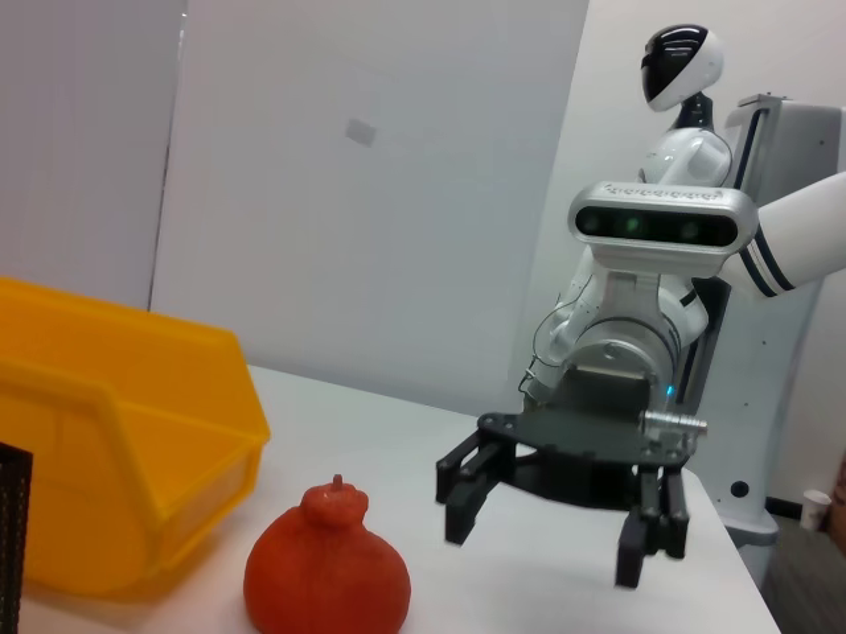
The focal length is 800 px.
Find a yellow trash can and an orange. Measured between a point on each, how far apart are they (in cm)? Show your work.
Yellow trash can: at (119, 423), depth: about 38.3 cm
Orange: at (328, 575), depth: about 39.1 cm
Difference in the image plane: about 12.3 cm
Depth difference = 39.1 - 38.3 = 0.8 cm
Straight-line distance = sqrt(difference in the image plane^2 + depth difference^2) = sqrt(12.3^2 + 0.8^2) = 12.3 cm
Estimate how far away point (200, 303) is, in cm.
90.1
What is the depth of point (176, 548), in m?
0.417
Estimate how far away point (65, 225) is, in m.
0.714
